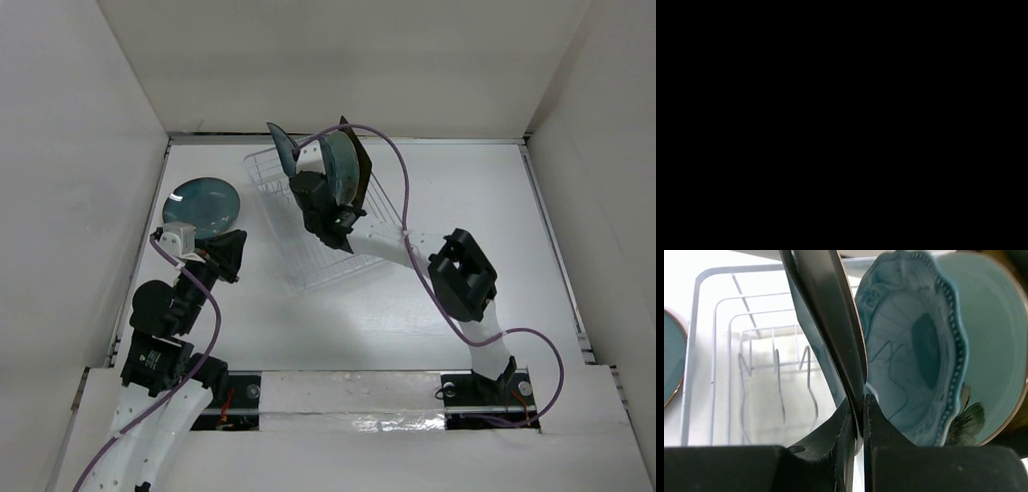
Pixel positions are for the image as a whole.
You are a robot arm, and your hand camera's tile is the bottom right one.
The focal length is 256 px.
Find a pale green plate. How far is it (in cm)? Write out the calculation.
Pixel: (991, 340)
Edges: (976, 252), (1013, 417)
Size in pixels = √((1013 − 976)² + (417 − 252)²) = 169 px
True size ≈ 14.0 cm
Distance from the camera = focal length × true size / size in pixels = 256 × 14.0 / 169 = 21.2 cm
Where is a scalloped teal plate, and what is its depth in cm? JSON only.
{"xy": [910, 347], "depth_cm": 23.2}
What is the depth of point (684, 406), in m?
0.203
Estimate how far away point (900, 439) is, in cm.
8.3
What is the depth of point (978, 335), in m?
0.212
